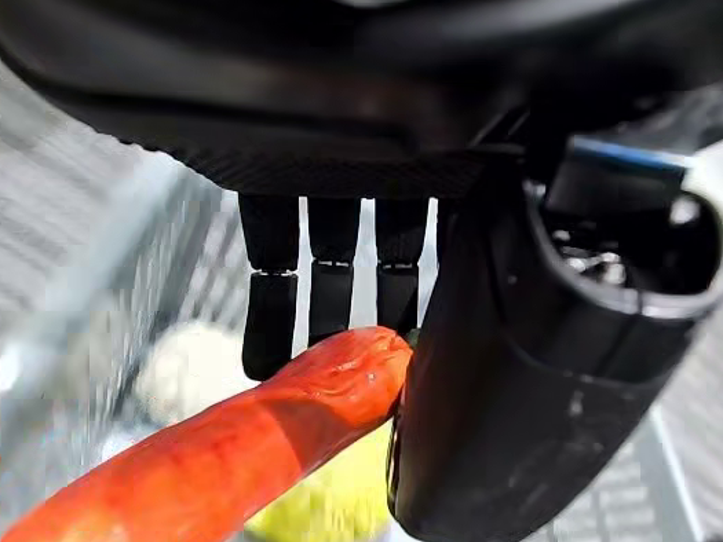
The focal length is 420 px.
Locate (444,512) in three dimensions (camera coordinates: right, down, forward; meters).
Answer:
(0.014, 0.041, 0.068)

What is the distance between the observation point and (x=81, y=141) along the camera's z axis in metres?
0.765

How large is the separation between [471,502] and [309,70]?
0.065 metres

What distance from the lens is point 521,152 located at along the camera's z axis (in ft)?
0.181

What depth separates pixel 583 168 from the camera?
4.7cm

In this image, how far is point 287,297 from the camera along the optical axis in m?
0.152

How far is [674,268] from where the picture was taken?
46 mm

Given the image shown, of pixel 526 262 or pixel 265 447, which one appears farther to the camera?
pixel 265 447

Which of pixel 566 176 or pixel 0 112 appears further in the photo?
pixel 0 112

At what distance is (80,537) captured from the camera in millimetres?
77

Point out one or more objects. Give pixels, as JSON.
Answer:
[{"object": "carrot", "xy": [176, 497]}]

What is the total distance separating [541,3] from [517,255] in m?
0.023

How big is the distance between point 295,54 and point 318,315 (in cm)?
12.6

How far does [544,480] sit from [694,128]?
0.048m

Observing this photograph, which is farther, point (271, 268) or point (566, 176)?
point (271, 268)

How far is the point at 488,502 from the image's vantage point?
0.207 ft

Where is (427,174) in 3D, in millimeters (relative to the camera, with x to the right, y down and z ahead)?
(12, -17, 77)

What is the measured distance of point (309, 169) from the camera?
8.2 centimetres
